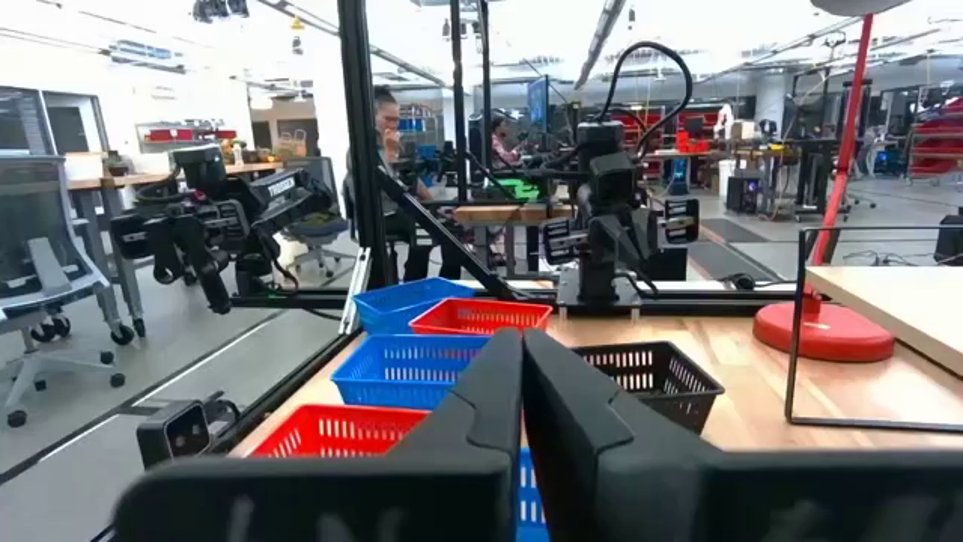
### Estimate how far from the lens the black basket at (656, 374) is. Report lengths in m. Return JSON.
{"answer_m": 0.501}

### L/R offset to the black basket at (656, 374) from the tips (m)? Return JSON. Positive means right.
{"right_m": 0.169}

